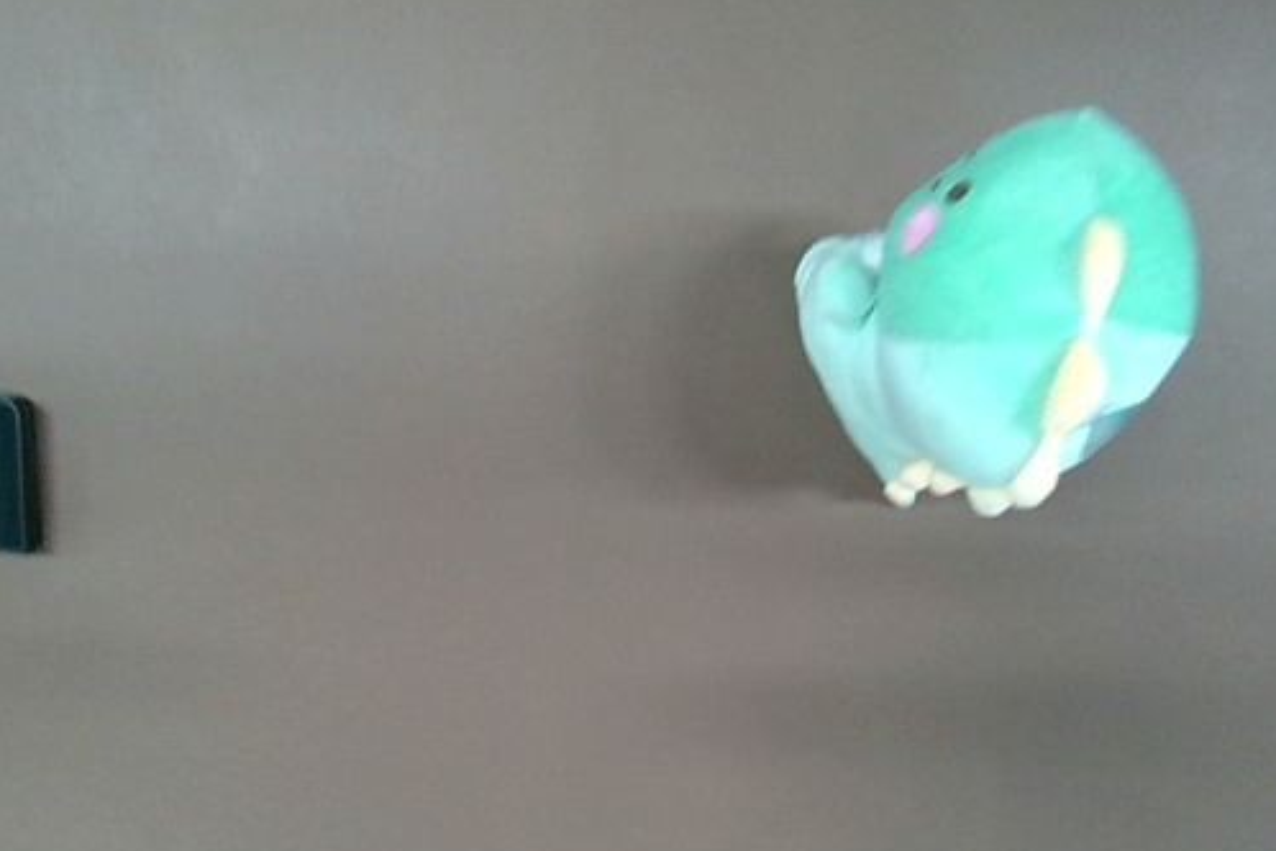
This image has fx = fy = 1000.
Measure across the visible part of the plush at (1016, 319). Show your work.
True size ≈ 16.2 cm
Edge pixels: (844, 422), (1188, 219)
Size in pixels = √((1188 - 844)² + (422 - 219)²) = 399 px
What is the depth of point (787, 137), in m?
0.470
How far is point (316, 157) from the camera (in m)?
0.483
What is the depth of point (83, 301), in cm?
50.5
